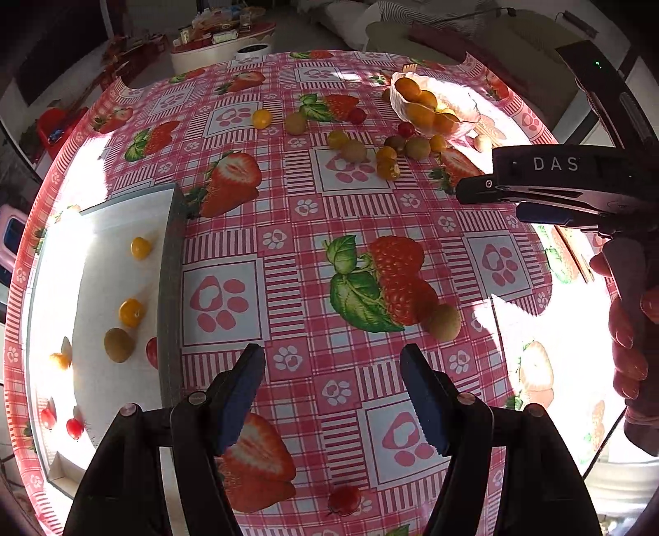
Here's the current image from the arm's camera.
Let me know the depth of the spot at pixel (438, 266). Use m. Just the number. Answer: 0.200
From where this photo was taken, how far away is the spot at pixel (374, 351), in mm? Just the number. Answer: 172
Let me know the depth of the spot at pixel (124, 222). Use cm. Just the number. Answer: 18.9
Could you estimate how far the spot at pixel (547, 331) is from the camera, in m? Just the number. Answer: 0.185
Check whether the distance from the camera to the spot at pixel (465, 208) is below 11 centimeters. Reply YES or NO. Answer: NO
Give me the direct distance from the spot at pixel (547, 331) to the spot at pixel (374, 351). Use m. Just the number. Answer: 0.188
